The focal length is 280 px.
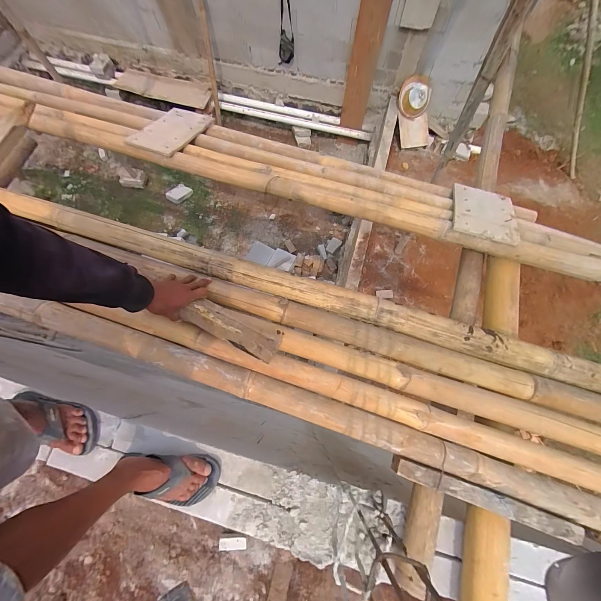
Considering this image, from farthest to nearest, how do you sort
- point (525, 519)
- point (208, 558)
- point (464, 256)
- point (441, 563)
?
point (208, 558), point (464, 256), point (441, 563), point (525, 519)

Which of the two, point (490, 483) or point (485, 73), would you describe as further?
point (485, 73)

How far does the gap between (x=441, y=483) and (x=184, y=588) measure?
1.612 ft

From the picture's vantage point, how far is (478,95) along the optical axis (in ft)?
4.572

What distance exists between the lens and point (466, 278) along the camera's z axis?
894 millimetres

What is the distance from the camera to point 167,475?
65.0cm

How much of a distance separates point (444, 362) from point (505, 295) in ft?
1.017

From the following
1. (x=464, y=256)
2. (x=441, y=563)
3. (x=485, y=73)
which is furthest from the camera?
(x=485, y=73)

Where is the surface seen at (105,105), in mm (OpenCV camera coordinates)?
(-785, -785, 1126)

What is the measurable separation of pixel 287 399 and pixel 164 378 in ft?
6.636

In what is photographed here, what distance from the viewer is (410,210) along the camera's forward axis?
2.683 feet

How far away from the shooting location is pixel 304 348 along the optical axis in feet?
2.138

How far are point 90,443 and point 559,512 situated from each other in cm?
108.9

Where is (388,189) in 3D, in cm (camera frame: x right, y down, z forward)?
(27.6, -35.0, 87.8)

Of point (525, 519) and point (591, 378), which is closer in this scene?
point (525, 519)

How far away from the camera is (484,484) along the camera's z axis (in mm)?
589

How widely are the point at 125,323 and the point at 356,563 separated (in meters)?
0.806

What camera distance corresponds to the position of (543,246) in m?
0.780

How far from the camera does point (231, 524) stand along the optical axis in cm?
67.0

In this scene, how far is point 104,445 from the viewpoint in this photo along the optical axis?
2.409 ft

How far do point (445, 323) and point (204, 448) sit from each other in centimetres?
68.7

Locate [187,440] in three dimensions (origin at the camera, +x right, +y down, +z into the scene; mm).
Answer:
(-298, 372, 741)

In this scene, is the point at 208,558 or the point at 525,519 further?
the point at 208,558
